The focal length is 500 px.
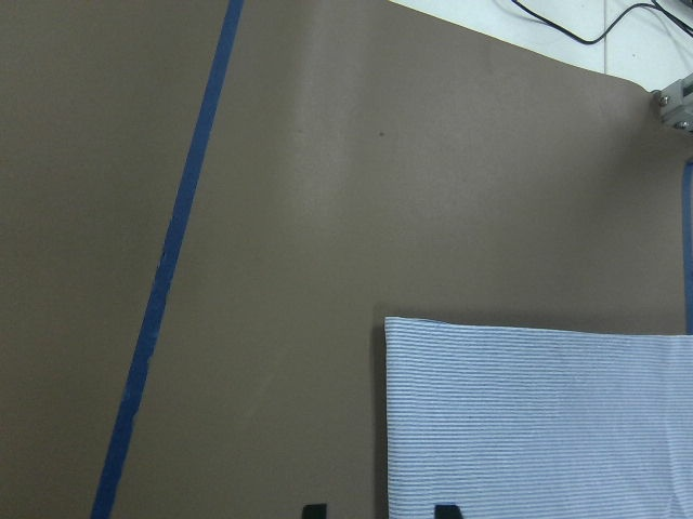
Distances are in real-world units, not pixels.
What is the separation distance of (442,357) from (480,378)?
0.030m

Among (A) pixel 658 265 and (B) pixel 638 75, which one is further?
(B) pixel 638 75

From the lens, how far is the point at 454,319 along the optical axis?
0.344 metres

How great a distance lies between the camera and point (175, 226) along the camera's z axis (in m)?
0.307

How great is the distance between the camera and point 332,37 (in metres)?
0.370

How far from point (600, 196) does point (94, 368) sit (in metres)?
0.383

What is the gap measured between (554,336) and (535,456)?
3.32 inches

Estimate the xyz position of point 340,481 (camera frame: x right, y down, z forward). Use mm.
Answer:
(-4, 130, 298)

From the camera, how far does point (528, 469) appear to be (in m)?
0.329

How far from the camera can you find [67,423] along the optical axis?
10.50 inches

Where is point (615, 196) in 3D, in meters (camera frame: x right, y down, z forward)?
(0.219, -0.054, 0.410)

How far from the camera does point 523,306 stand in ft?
1.186

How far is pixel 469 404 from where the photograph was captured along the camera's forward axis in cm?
33.1

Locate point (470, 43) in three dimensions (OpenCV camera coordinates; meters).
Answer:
(0.099, -0.177, 0.406)

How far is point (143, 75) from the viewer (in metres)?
0.323

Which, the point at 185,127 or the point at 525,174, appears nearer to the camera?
the point at 185,127

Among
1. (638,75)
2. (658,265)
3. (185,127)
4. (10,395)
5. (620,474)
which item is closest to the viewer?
(10,395)

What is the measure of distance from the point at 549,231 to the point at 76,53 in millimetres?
348

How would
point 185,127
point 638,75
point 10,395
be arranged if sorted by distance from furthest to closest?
point 638,75 → point 185,127 → point 10,395

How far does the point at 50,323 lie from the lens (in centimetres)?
27.5

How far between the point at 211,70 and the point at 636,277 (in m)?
0.353

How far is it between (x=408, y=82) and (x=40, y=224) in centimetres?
26.6

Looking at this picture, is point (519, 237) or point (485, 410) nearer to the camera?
point (485, 410)
